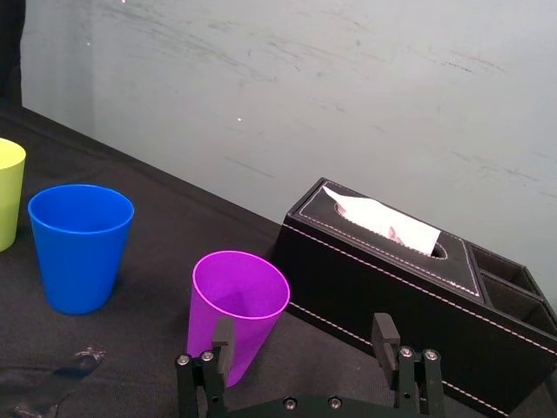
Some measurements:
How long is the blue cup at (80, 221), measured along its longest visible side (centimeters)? 9.3
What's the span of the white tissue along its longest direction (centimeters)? 10.5
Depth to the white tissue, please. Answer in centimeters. 32.9
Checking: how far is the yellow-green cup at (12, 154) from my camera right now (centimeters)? 27.7
